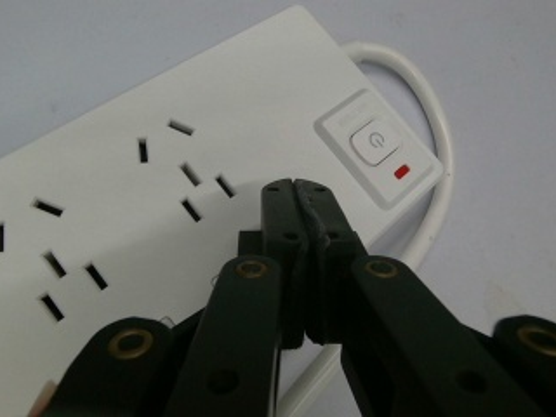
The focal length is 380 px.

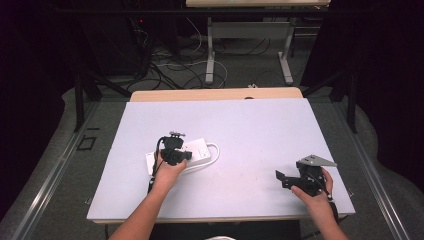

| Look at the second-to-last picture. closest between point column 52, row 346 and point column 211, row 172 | point column 52, row 346 |
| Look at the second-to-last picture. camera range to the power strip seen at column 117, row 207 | 0.10 m |
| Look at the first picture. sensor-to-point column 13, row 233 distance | 0.10 m |
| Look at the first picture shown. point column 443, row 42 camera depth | 0.19 m |
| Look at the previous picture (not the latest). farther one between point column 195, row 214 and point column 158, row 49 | point column 158, row 49 |
